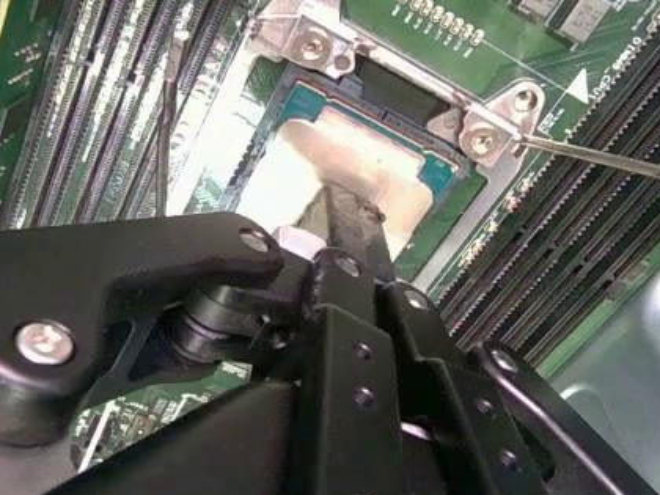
What is the Euclidean distance between the point at 329,36 and the point at 552,410? In centimetres, please. No need to be exact. Format: JSON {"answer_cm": 9}
From the camera's point of view, which is nearer: the point at 579,19 or the point at 146,469? Format: JSON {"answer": "point at 146,469"}
what is distance between the point at 115,95 and the point at 146,469
In centimetres, please. No need to be exact. Format: JSON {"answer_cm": 11}
Estimate the real-world distance between the point at 16,129 and the point at 579,19. In centimetres, please. No need to be exact. Format: JSON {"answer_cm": 13}
the depth at the point at 329,36? In centimetres, please. No need to be exact. Format: JSON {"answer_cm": 14}
How far into the scene is the point at 338,106, counting from the camera? In centimetres, please. No need to be exact. Format: JSON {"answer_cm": 15}
Which is closer: the point at 16,129, the point at 552,410? Format: JSON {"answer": "point at 552,410"}
